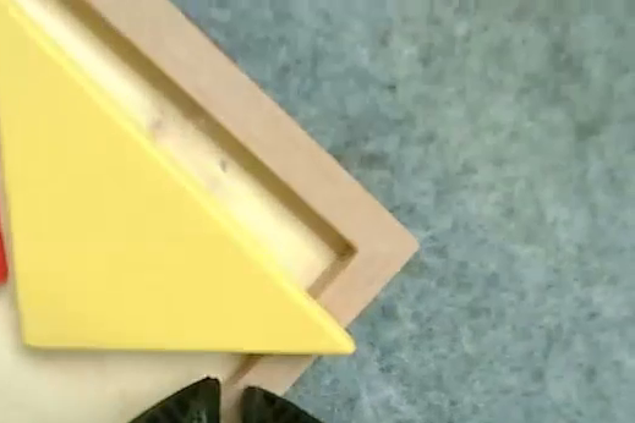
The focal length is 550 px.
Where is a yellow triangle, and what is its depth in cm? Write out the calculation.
Position in the image: (133, 261)
Endpoints: (22, 323), (177, 166)
Size in the image = sqrt((177 - 22)^2 + (323 - 166)^2) = 221 px
Physical size ≈ 4.5 cm
Depth = focal length * physical size / size in the image = 550 * 4.5 / 221 = 11.2 cm
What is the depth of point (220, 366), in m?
0.123
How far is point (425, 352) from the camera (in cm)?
12.8
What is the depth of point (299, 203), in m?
0.112
